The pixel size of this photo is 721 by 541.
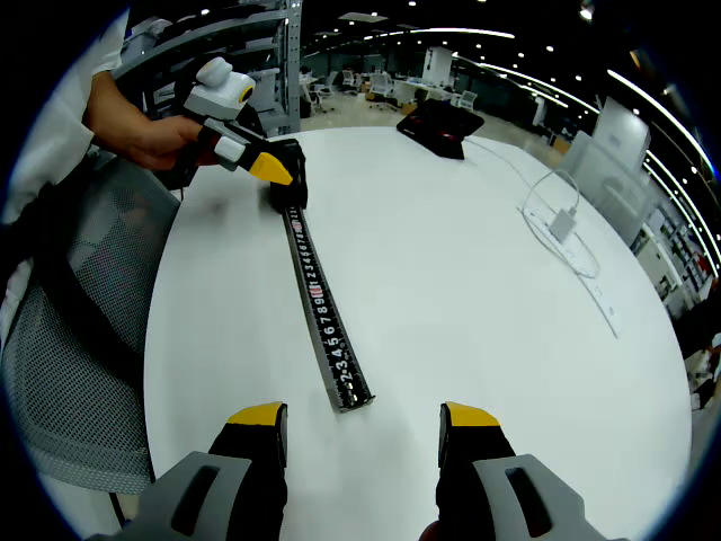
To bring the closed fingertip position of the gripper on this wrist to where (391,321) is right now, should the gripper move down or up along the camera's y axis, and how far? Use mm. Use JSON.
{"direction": "up", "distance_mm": 31}

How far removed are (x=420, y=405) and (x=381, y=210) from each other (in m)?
0.230

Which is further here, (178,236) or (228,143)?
(178,236)

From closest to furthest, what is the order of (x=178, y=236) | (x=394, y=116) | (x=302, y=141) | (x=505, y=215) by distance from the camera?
(x=178, y=236) < (x=505, y=215) < (x=302, y=141) < (x=394, y=116)

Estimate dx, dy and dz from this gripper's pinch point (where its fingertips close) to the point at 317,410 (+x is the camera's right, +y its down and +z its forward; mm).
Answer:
(-38, 29, 29)

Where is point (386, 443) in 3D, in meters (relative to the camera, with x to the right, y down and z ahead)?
(0.016, 0.113, 0.145)

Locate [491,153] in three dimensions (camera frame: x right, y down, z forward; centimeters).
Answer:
(35.7, -37.2, 52.3)

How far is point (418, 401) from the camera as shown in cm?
16.5

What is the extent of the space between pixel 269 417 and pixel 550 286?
0.339 metres

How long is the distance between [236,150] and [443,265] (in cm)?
26.0

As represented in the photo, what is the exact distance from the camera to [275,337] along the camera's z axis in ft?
0.606

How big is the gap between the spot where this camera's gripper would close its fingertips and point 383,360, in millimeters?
59

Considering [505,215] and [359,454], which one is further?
[505,215]

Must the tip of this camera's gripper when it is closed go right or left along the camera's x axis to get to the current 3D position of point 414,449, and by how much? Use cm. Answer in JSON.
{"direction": "right", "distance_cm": 3.3}

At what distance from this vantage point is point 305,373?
0.560 ft

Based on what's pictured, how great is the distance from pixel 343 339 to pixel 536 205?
0.472 m

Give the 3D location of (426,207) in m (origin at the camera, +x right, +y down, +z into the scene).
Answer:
(0.085, -0.108, 0.307)

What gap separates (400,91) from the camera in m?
3.023

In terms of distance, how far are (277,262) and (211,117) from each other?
7.68 inches

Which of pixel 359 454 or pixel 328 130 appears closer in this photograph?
pixel 359 454

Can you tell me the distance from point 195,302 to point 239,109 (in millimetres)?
237

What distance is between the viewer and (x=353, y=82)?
3.622m

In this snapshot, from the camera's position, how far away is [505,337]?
0.203 meters

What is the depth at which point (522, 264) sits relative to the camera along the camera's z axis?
0.266 meters

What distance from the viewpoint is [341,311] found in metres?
0.205

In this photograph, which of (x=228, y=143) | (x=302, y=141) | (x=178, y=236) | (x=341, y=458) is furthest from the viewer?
(x=302, y=141)

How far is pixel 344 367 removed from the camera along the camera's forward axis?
6.53 inches
